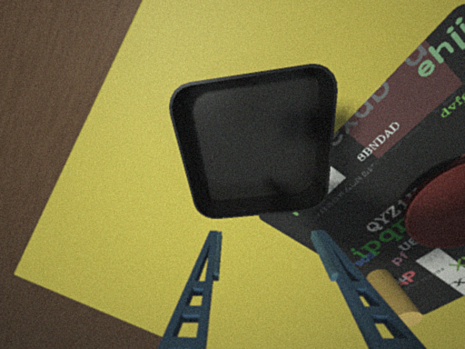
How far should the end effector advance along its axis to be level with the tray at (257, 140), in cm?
Roughly 13.2 cm

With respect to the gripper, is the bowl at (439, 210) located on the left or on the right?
Right

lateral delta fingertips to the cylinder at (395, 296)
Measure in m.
Right 0.202 m

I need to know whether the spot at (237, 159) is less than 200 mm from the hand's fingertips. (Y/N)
Y

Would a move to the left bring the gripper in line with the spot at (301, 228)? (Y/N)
N

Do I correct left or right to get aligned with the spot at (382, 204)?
Right

